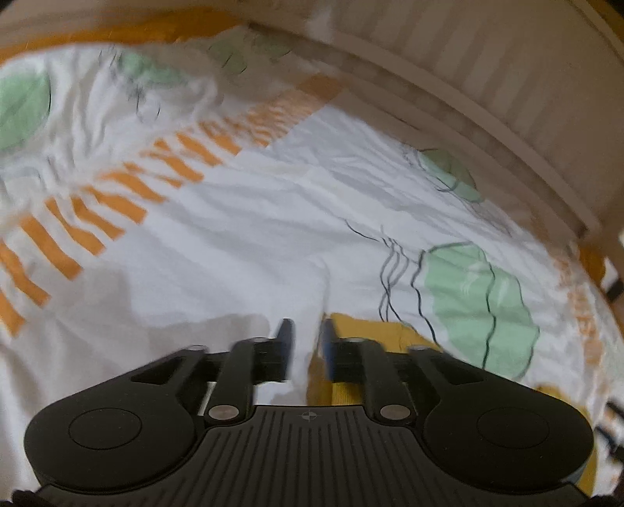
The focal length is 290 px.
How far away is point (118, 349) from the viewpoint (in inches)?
5.23

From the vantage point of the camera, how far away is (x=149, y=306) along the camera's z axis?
161 millimetres

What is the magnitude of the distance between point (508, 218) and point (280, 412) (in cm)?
78.7

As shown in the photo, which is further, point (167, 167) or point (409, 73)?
point (409, 73)

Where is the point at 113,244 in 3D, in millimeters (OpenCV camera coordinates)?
(-145, -13, 180)

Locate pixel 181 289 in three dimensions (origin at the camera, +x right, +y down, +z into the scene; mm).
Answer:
(-84, 19, 180)

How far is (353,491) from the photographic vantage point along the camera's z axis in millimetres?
38

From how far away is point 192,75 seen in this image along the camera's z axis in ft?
1.30

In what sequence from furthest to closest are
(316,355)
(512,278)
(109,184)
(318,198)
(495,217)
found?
(495,217) > (512,278) > (318,198) > (109,184) > (316,355)

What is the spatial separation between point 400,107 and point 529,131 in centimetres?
50.0

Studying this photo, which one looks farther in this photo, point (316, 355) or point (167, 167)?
point (167, 167)

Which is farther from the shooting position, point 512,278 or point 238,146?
point 512,278

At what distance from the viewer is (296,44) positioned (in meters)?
0.79

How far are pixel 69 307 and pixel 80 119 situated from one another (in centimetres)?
24.9

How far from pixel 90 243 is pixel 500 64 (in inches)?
44.97

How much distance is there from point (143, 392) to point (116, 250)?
156 millimetres

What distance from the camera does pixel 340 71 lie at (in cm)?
80.6

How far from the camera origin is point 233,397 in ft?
0.22

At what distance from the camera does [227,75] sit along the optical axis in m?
0.47

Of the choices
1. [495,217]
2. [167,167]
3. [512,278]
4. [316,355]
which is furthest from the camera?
[495,217]

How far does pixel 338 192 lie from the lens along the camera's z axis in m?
0.35

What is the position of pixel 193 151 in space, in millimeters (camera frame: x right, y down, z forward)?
(-129, -123, 291)

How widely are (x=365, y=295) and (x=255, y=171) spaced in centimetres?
18.0
